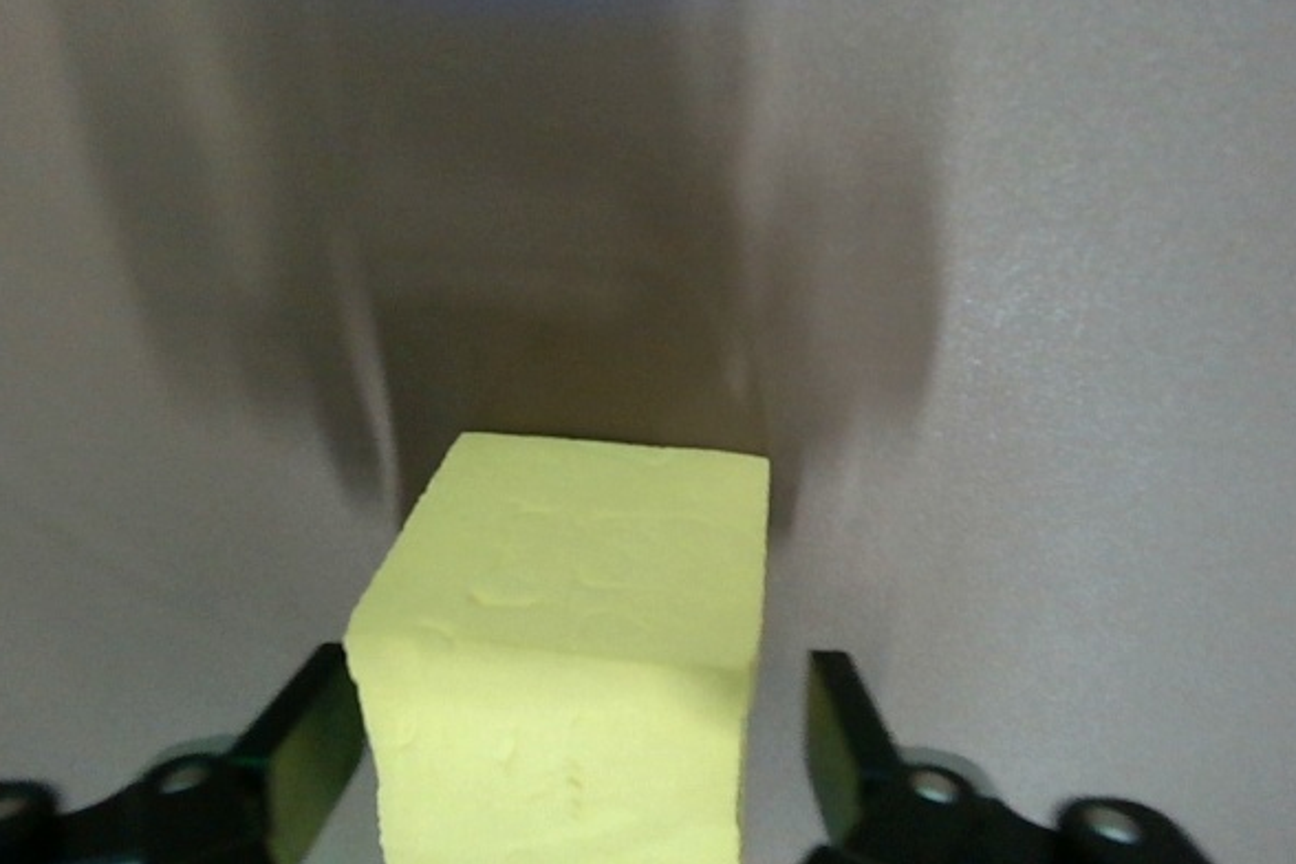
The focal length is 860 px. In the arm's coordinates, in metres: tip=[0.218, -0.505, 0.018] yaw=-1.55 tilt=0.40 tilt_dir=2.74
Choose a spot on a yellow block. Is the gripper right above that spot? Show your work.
Yellow block: at (552, 640)
Spot straight below the gripper: (585, 702)
Offset right in the image: about 0.004 m
Offset up in the image: about 0.042 m
Image right, in the arm's axes = (cos(yaw), sin(yaw)) = (cos(-1.55), sin(-1.55)) = (0.021, -1.000)
Image up, in the arm's axes = (-sin(yaw), cos(yaw)) = (1.000, 0.021)
Move = offset right * image right + offset up * image up = 0.004 * (0.021, -1.000) + 0.042 * (1.000, 0.021) = (0.042, -0.003) m
Target = tip + move = (0.218, -0.505) + (0.042, -0.003) = (0.260, -0.508) m
Distance to move = sqrt(0.042^2 + (-0.003)^2) = 0.042 m
Lined up (within 0.02 m)? 0.042 >= 0.02, so no
